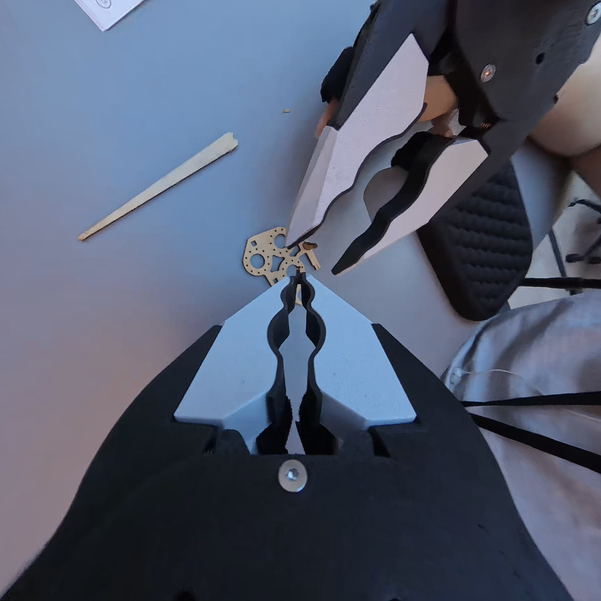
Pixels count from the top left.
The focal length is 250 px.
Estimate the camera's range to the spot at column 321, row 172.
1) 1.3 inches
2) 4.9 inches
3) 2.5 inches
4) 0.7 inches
2)

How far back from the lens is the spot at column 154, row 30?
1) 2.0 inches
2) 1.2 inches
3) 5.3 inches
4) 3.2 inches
3)

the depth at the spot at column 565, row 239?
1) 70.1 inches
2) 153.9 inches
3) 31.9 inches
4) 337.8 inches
1)

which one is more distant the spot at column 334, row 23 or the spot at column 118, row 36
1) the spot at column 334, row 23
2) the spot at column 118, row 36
1)

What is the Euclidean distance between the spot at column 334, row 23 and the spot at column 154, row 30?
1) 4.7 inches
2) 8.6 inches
1)

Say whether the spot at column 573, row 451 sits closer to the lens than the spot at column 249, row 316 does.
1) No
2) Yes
1)

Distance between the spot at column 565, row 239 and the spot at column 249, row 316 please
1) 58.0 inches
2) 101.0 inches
2)

